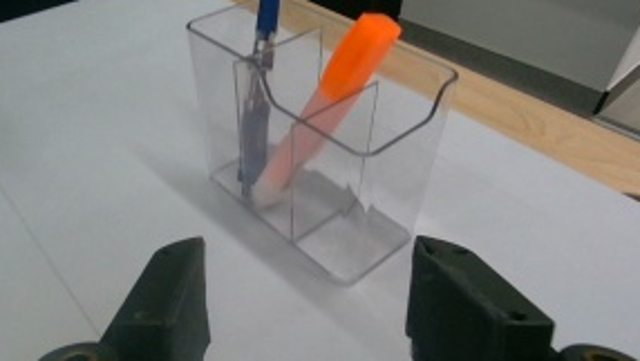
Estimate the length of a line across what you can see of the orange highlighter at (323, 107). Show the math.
Physical size ≈ 11.5 cm
Edge pixels: (259, 204), (384, 16)
Apparent size = sqrt((384 - 259)^2 + (204 - 16)^2) = 226 px
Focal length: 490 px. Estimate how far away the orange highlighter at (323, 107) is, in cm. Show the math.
Distance from the camera = focal length * physical size / apparent size = 490 * 11.5 / 226 = 24.9 cm
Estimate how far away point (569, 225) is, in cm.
28.6
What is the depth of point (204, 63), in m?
0.253
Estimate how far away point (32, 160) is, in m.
0.343
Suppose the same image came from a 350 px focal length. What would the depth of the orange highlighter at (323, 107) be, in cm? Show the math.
Distance from the camera = focal length * physical size / apparent size = 350 * 11.5 / 226 = 17.8 cm
